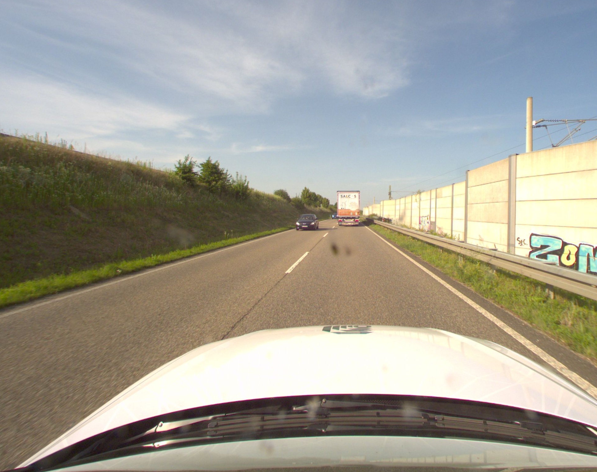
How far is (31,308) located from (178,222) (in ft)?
43.8

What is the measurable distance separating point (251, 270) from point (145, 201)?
474 inches

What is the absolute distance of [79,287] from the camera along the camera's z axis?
22.9ft

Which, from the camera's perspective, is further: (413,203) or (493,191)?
(413,203)

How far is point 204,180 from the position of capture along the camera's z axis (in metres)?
29.3

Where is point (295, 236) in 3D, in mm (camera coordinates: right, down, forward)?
(-56, 22, 19354)

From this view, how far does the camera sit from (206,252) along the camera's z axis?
12.4 meters

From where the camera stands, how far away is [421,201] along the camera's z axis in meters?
35.2

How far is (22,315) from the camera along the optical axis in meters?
5.15

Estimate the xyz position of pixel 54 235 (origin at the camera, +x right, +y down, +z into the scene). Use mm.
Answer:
(-7902, -73, 11274)

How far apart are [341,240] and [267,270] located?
341 inches

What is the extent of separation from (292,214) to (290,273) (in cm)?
4762

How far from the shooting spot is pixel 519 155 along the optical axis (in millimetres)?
11480

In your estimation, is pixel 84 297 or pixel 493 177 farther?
pixel 493 177

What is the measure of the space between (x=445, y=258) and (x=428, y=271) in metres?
2.01

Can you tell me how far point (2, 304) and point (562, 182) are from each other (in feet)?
50.9

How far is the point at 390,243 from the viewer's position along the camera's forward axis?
575 inches

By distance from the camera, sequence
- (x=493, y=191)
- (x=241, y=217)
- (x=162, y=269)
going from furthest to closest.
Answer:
1. (x=241, y=217)
2. (x=493, y=191)
3. (x=162, y=269)

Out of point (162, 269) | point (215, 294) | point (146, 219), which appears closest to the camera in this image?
point (215, 294)

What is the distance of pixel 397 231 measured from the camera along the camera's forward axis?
18.5 metres

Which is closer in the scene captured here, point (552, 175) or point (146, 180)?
point (552, 175)

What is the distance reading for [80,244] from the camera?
38.3 ft

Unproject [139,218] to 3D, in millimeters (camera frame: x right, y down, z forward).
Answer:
(-7683, -941, 16170)
